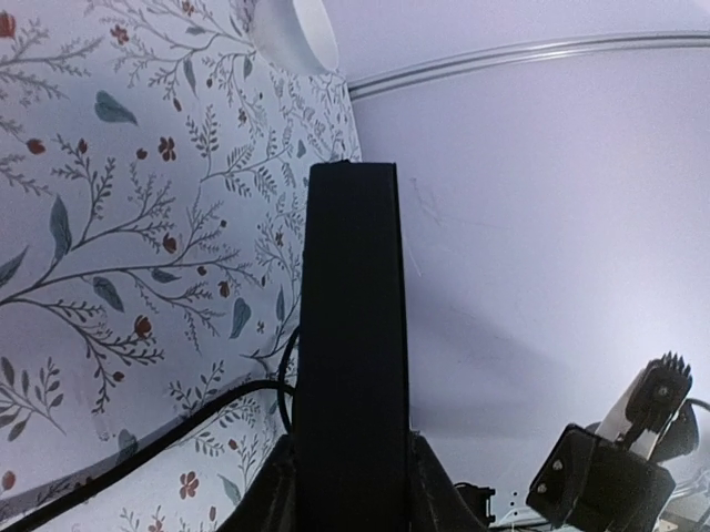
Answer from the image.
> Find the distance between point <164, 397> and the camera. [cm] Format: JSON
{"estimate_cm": 17.7}
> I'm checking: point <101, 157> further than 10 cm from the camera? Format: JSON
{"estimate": true}
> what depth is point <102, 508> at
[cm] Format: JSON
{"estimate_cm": 12.0}
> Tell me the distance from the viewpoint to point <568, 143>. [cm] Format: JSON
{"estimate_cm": 62.4}
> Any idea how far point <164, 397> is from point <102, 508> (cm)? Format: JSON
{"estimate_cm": 7.0}
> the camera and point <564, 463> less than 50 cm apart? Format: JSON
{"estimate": true}
